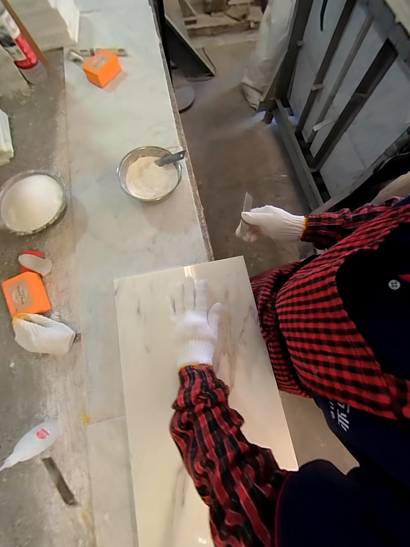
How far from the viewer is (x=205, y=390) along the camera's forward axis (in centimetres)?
26.3

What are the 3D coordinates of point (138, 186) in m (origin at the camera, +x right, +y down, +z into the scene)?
(-0.164, -0.213, 0.428)

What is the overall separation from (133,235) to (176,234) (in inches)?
4.19

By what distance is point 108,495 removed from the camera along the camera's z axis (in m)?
0.32

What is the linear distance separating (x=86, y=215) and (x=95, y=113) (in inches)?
12.92

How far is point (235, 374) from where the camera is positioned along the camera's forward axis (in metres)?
0.36

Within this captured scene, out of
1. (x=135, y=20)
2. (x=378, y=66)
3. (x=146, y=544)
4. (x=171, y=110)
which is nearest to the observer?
(x=146, y=544)

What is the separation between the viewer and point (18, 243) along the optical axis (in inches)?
16.76

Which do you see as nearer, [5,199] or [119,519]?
[119,519]

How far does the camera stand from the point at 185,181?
1.505 feet

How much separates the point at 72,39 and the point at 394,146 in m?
1.19

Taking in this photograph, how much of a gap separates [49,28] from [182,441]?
3.847ft

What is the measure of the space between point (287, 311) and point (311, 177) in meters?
1.43

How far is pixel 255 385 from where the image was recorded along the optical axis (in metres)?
0.35

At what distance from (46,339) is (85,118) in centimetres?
59.8

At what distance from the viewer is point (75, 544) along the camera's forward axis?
1.007ft

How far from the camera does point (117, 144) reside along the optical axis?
0.48 m

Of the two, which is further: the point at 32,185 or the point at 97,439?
the point at 32,185

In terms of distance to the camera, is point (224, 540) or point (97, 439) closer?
point (224, 540)

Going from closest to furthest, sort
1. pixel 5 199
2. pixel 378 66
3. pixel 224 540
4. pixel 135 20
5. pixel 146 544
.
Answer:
pixel 224 540 → pixel 146 544 → pixel 5 199 → pixel 135 20 → pixel 378 66

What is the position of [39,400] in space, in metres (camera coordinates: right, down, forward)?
(-0.337, 0.258, 0.355)

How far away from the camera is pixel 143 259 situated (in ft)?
1.35

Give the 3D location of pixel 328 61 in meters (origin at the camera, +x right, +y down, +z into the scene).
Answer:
(0.625, -1.073, 0.881)
